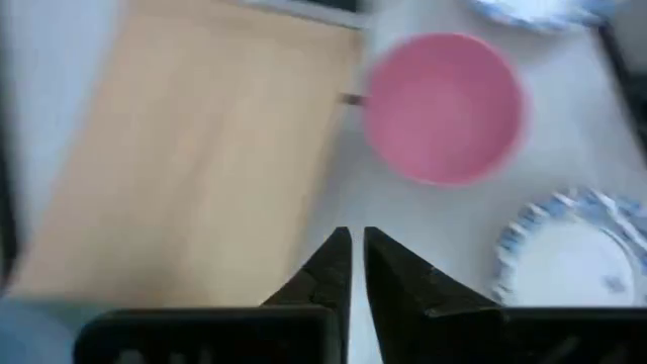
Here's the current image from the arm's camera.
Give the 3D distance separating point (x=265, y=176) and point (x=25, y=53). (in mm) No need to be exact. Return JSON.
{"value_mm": 449}
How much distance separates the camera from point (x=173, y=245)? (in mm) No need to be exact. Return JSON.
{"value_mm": 240}
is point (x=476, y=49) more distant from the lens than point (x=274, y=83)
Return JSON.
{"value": true}
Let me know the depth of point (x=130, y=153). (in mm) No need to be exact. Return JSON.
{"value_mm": 245}
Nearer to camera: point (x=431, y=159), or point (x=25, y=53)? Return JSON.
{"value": "point (x=431, y=159)"}
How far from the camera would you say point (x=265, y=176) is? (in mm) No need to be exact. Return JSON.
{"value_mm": 237}
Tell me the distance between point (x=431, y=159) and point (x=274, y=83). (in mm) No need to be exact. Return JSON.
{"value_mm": 202}
